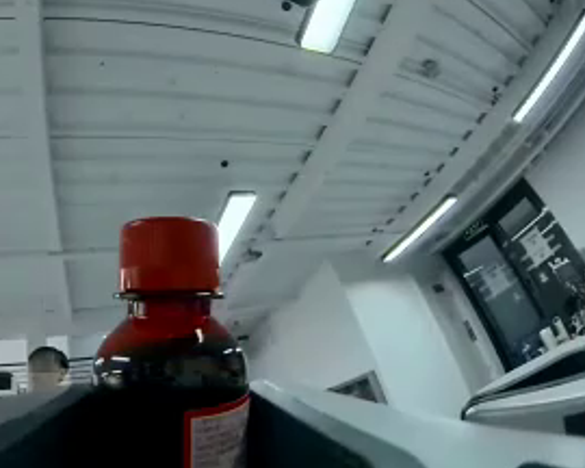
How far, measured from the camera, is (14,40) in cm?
98.9

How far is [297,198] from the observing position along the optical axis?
2.87 metres

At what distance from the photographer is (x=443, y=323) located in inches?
196.38

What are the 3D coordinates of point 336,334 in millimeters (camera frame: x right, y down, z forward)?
(596, 1263, 4264)

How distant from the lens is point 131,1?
1.18 m

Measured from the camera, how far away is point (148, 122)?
1744 mm

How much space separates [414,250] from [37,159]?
523.7cm

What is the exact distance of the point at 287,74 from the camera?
1.95 metres

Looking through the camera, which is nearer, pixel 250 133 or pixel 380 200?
pixel 250 133

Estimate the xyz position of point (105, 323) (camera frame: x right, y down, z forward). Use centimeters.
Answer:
(-210.3, 109.1, 329.7)

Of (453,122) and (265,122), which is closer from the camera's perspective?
(265,122)

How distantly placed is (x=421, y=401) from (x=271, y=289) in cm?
234.6

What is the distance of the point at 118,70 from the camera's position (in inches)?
55.10

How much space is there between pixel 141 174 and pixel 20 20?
50.62 inches

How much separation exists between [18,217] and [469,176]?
4901mm

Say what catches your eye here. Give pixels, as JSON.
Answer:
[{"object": "bottle", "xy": [170, 443]}]

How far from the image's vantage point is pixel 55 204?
5.450ft
